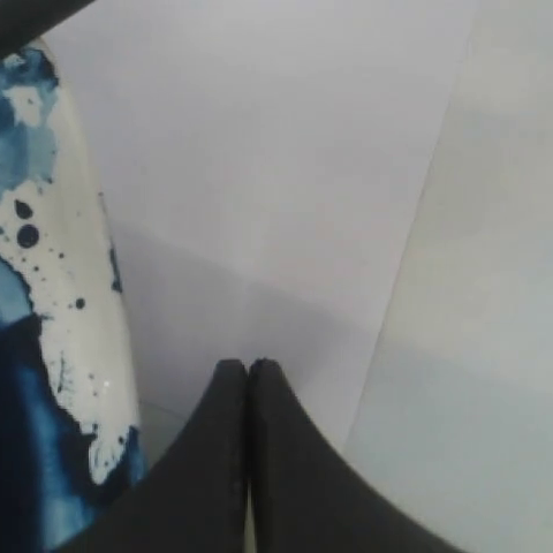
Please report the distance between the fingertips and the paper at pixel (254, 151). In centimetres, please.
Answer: Estimated at 6.8 cm.
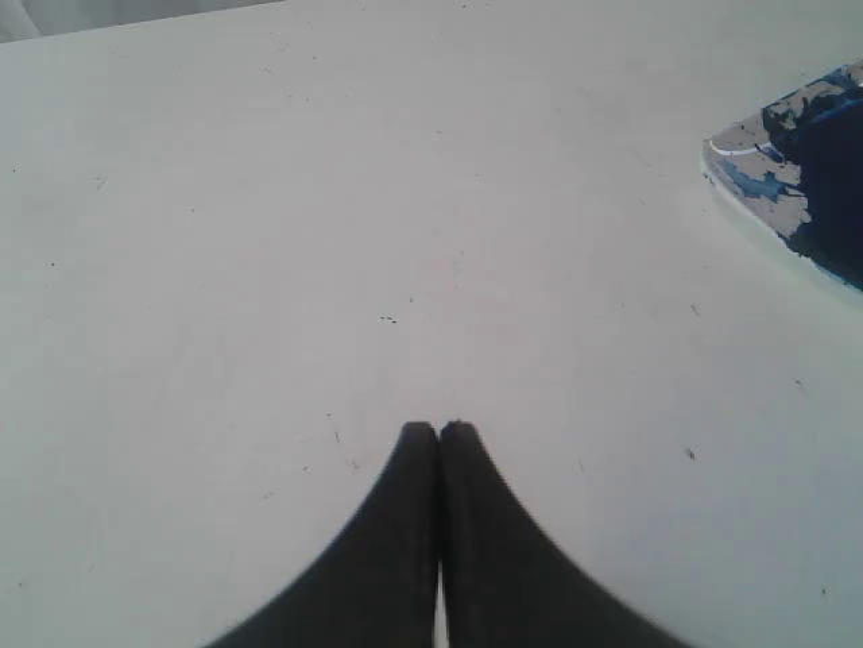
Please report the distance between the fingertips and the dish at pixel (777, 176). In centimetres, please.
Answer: Estimated at 29.7 cm.
